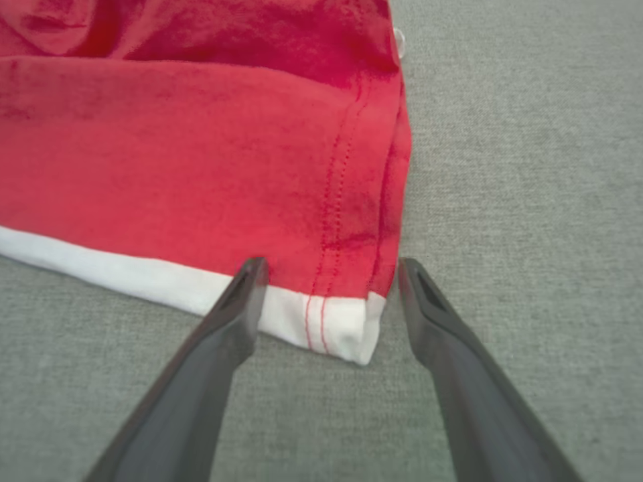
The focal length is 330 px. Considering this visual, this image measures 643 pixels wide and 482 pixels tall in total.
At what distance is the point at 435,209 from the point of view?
0.381ft

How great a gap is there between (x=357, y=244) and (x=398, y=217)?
0.055 ft

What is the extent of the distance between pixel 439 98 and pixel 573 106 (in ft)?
0.186

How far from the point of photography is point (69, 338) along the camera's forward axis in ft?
0.347

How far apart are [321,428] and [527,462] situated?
5.1 centimetres

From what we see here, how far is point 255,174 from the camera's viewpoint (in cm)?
11.8

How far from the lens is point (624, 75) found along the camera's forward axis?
149mm

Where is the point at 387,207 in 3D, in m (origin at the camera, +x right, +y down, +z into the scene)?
(0.022, -0.011, 0.111)

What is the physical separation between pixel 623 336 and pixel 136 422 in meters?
0.123

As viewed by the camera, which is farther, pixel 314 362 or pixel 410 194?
pixel 410 194

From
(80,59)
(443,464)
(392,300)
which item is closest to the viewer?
(443,464)

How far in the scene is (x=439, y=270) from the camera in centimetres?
10.5

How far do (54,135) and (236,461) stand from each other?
0.146m

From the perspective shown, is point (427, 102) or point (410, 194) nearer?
point (410, 194)

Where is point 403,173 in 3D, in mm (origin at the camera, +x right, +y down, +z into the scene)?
(29, -23, 115)

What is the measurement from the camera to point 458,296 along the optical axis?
0.331 ft

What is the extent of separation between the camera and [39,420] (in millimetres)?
96

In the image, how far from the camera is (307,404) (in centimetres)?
9.1

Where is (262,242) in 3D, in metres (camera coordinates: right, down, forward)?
(-0.020, 0.000, 0.112)

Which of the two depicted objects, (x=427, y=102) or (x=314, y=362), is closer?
(x=314, y=362)

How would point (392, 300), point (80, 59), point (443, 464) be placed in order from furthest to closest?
point (80, 59), point (392, 300), point (443, 464)

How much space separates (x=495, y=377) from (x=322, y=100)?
10.2 cm

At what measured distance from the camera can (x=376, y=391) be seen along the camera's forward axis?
0.091 meters
